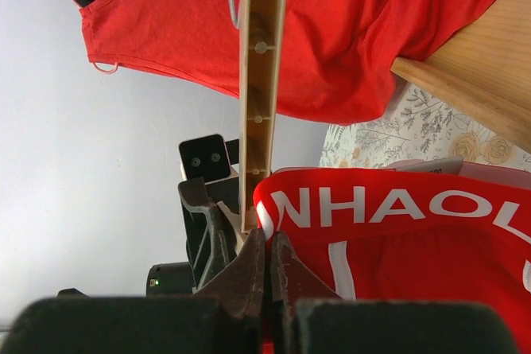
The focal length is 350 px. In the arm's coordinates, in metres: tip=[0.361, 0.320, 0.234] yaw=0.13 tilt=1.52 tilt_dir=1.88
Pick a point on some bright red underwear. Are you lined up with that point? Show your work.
Bright red underwear: at (424, 236)
Spot straight below the gripper: (338, 242)
Offset right in the image ≈ 0.005 m
Offset up in the image ≈ 0.005 m
Image right, in the arm's axes = (cos(yaw), sin(yaw)) = (cos(0.13), sin(0.13)) = (0.992, 0.130)
Image up, in the arm's axes = (-sin(yaw), cos(yaw)) = (-0.130, 0.992)
Move = offset right × image right + offset up × image up = 0.005 × (0.992, 0.130) + 0.005 × (-0.130, 0.992) = (0.004, 0.006) m
Goal = tip + move = (0.361, 0.320) + (0.004, 0.006) = (0.365, 0.326) m
Distance to move = √(0.004² + 0.006²) = 0.007 m
Lined up (within 0.02 m)? 0.007 < 0.02, so yes
